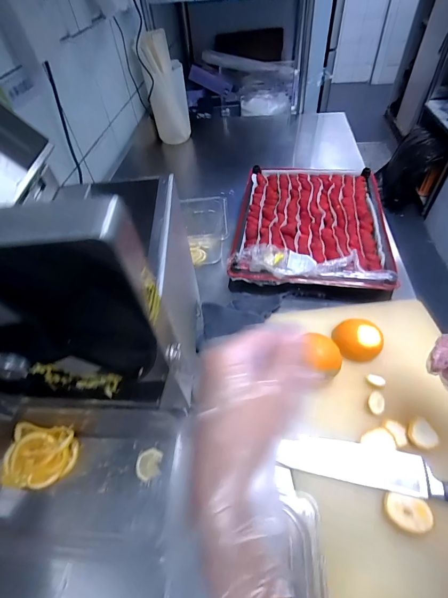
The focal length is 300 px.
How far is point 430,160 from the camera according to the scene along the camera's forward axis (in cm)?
162.3

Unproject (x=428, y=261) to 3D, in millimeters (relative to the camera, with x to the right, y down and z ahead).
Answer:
(1174, -213, 1743)

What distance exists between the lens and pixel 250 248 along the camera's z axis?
0.644 meters

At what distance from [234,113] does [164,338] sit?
1.108 metres

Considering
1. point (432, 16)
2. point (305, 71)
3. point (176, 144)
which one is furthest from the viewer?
point (432, 16)

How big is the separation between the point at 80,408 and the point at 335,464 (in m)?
0.370

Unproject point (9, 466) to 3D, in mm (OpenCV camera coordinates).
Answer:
(-323, 251, 457)

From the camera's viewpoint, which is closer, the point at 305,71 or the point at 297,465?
the point at 297,465

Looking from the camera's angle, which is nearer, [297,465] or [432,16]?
[297,465]

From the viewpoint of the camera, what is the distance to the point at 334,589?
34.5 cm

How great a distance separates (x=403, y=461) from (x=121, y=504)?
399 millimetres

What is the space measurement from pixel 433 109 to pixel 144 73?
1.770 metres

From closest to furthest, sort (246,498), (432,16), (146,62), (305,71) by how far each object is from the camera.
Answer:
1. (246,498)
2. (146,62)
3. (305,71)
4. (432,16)

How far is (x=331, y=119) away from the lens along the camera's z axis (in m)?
1.201

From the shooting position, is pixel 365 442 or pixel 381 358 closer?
pixel 365 442

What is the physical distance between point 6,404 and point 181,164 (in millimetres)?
1082

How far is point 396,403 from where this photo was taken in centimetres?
50.1

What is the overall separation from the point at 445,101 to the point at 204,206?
6.264 ft

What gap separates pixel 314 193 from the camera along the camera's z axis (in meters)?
0.782

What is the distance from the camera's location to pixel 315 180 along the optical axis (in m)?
0.816

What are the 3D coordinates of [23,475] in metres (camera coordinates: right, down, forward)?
(-0.290, 0.255, 0.440)

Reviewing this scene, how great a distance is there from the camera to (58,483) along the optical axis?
45.9 cm

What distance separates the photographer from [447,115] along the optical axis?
1680 millimetres
